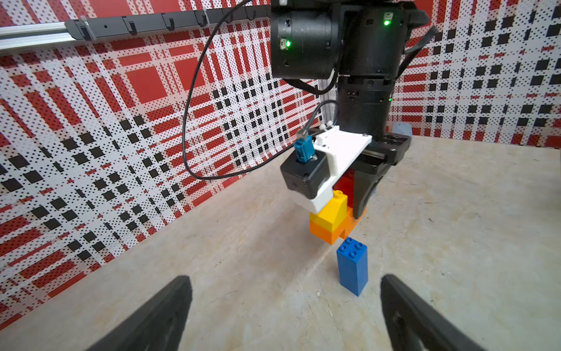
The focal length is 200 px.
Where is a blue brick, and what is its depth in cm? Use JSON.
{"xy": [352, 267], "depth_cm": 27.4}
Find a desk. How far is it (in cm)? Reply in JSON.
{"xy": [455, 243], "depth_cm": 33.6}
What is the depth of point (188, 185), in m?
0.637
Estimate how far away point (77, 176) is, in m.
0.451
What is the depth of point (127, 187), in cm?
52.5
